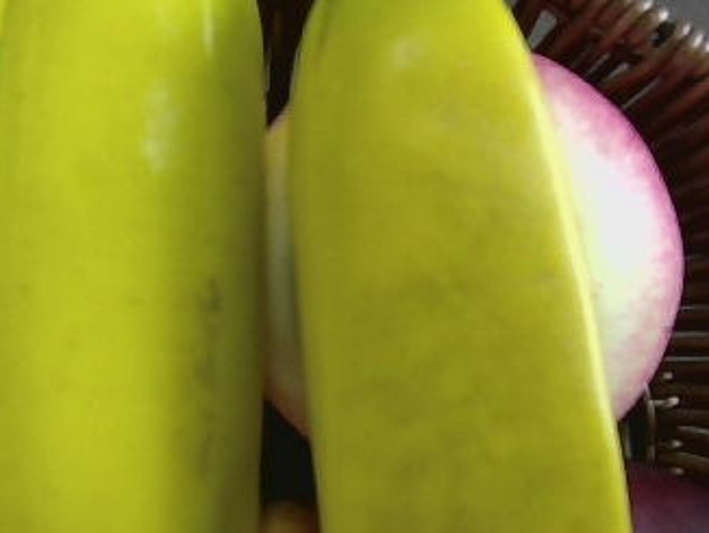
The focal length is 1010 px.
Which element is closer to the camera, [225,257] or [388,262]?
[388,262]

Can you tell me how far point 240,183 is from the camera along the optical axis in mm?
136

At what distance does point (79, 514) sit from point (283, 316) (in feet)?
0.145

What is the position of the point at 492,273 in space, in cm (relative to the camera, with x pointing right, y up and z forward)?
(1.5, -0.1, 11.0)

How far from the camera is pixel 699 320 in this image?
21.2 centimetres

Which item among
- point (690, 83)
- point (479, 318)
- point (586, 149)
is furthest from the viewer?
point (690, 83)

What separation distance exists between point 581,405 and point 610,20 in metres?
0.100

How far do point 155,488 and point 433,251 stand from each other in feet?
0.155

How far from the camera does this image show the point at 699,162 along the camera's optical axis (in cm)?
19.4

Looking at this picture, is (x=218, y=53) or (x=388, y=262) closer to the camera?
(x=388, y=262)

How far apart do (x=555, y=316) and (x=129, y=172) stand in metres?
0.057

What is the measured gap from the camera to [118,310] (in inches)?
5.02

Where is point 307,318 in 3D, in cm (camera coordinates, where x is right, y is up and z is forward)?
(-0.6, -0.6, 12.2)

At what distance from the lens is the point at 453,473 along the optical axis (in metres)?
0.110

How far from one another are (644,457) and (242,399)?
124mm

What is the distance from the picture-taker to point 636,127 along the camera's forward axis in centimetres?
19.8

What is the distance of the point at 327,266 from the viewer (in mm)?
118

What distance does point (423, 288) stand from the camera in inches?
4.37

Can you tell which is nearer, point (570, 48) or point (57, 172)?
point (57, 172)

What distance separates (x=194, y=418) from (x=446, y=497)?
3.6cm

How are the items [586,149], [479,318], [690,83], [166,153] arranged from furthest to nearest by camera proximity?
[690,83] → [586,149] → [166,153] → [479,318]

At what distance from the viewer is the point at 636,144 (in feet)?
0.539

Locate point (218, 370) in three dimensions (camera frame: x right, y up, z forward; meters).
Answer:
(-0.018, -0.014, 0.132)
